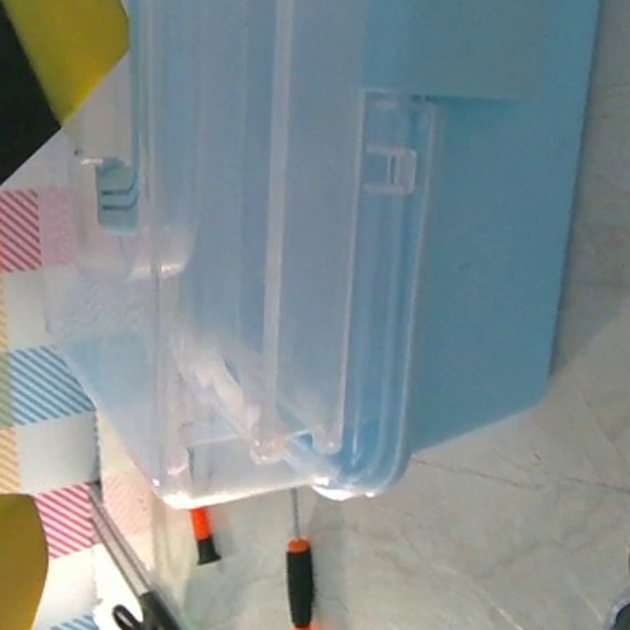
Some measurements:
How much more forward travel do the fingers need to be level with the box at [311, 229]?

6.9 centimetres

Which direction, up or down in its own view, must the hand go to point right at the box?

up

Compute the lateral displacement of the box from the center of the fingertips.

0.5 centimetres to the left

